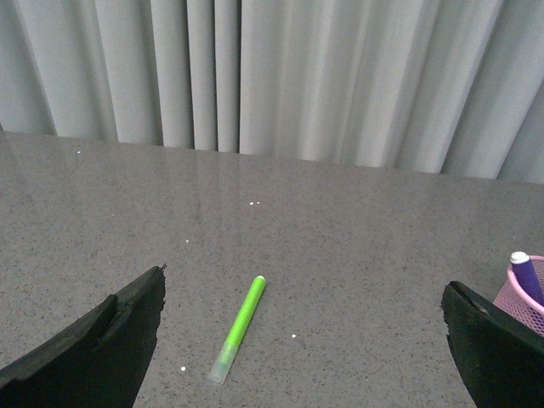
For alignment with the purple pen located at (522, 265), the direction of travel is right.
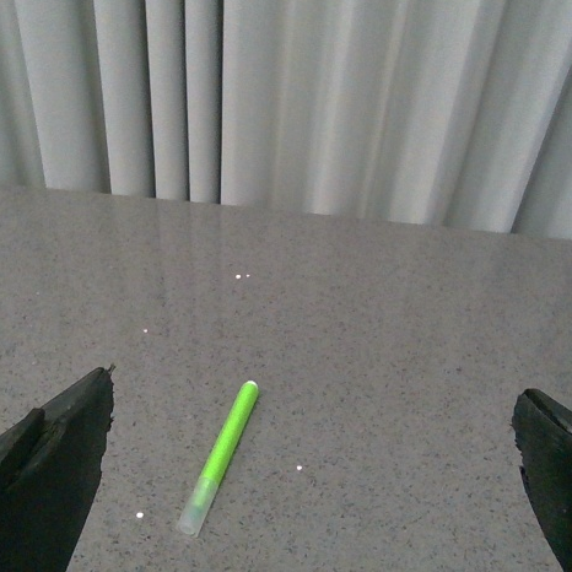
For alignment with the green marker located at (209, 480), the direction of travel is left.
